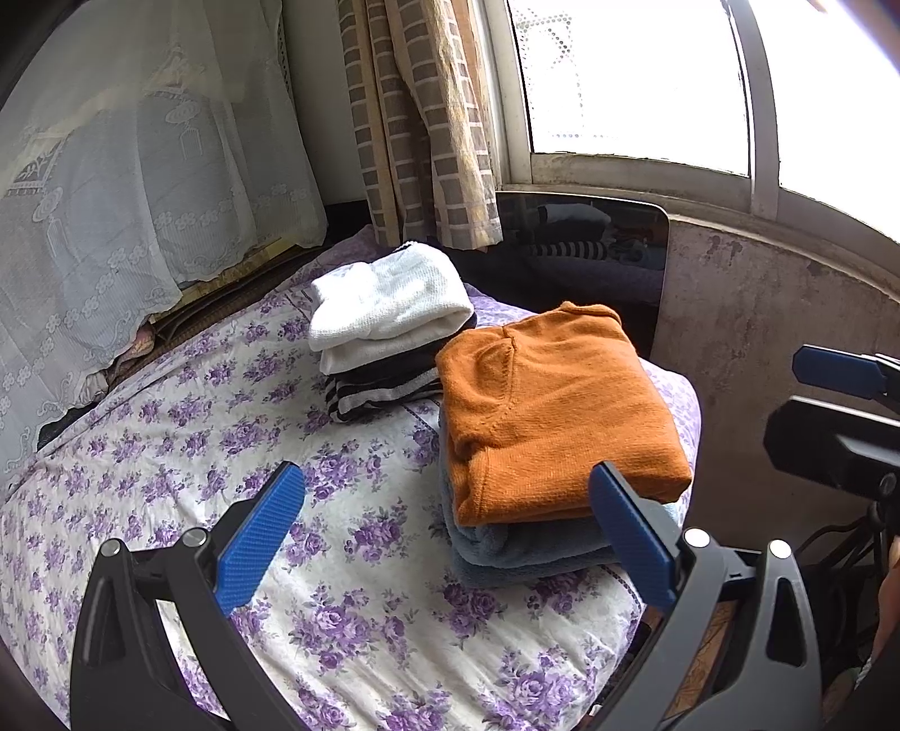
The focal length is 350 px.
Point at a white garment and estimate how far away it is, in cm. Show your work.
Location: (398, 303)
Edges: (309, 331), (459, 278)
Size in the image = sqrt((459 - 309)^2 + (331 - 278)^2) = 159 px
Actual size ≈ 16.4 cm
Distance from the camera = focal length * actual size / size in the image = 350 * 16.4 / 159 = 36.1 cm
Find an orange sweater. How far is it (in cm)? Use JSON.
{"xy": [551, 394], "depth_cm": 23.2}
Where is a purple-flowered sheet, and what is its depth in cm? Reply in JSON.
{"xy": [360, 623], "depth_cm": 20.7}
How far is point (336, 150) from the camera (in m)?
0.782
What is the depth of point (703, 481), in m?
0.647
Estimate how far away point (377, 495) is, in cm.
30.7
